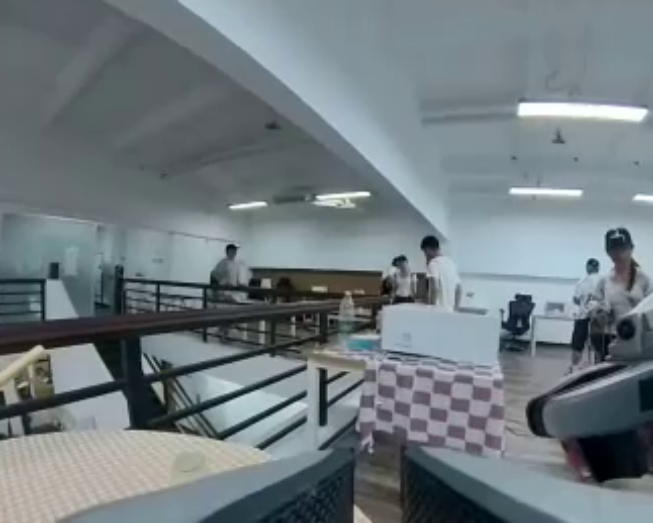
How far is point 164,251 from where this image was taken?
21.024 feet

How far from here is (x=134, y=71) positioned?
336.9 cm

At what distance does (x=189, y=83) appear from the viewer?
3.713 m

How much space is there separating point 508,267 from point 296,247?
4.506m

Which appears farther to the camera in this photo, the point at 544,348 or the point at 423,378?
the point at 544,348

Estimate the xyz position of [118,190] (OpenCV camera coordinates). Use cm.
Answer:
(-416.3, -146.0, 571.6)

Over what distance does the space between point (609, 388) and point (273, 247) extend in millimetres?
7043

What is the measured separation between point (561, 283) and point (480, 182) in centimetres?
261.0

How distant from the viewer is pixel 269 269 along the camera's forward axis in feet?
22.742

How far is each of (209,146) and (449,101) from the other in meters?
4.126

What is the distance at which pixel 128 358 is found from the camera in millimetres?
975

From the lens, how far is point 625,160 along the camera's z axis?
3.582 meters

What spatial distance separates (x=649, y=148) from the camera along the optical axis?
9.960ft

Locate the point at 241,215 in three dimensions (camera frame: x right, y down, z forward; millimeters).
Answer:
(-1942, -1069, 7067)

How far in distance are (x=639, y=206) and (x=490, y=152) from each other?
136.37 inches

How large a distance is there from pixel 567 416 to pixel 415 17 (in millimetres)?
3379

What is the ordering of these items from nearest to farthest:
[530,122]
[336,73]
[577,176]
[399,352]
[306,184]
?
[399,352] < [336,73] < [530,122] < [577,176] < [306,184]

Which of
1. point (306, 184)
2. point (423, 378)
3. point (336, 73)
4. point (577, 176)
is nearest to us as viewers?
point (423, 378)

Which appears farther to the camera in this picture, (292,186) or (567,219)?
(292,186)

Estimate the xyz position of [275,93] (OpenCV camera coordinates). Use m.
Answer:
(-0.301, -0.935, 1.647)

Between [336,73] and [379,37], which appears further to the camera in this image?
[379,37]

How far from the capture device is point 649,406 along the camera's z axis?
3.98 inches

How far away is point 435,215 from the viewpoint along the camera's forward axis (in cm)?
486.9
